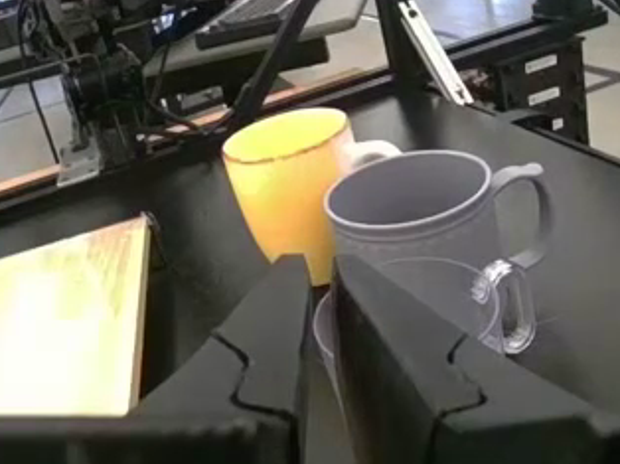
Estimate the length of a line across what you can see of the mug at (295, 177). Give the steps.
Actual size ≈ 10.2 cm
Edges: (259, 245), (332, 109)
Apparent size = sqrt((332 - 259)^2 + (245 - 109)^2) = 154 px
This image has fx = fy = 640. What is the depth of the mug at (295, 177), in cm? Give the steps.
Depth = focal length * actual size / apparent size = 640 * 10.2 / 154 = 42.4 cm
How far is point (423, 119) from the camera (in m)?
0.667
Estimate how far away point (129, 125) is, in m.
0.751
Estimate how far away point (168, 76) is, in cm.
104.0
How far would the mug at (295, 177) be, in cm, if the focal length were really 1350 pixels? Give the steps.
Depth = focal length * actual size / apparent size = 1350 * 10.2 / 154 = 89.4 cm
